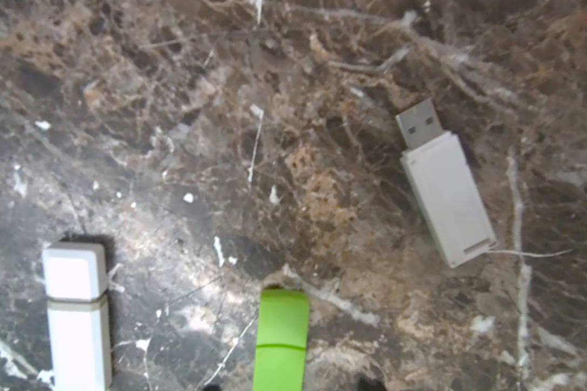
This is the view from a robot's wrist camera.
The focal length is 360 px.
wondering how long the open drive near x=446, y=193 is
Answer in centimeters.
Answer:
around 5.3 cm
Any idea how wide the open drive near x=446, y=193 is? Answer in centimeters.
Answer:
About 2.0 cm across.
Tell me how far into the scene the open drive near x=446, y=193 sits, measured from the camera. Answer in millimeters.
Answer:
I'd say 120 mm.
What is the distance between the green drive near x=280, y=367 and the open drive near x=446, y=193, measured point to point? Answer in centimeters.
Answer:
It comes to 8.2 cm.
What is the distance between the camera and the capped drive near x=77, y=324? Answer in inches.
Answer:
I'd say 4.9 in.
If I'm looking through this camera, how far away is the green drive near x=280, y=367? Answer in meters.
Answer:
It's about 0.131 m away.
